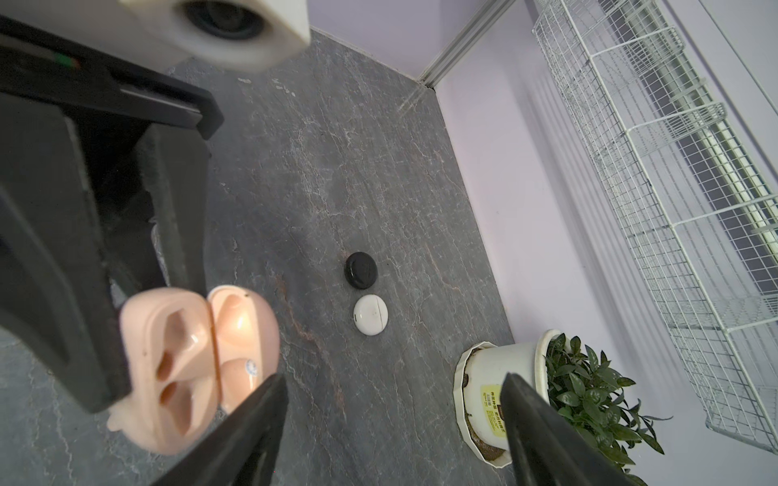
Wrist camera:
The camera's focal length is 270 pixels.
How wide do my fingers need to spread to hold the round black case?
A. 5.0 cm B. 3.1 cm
A. 5.0 cm
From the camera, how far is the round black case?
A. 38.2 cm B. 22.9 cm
A. 38.2 cm
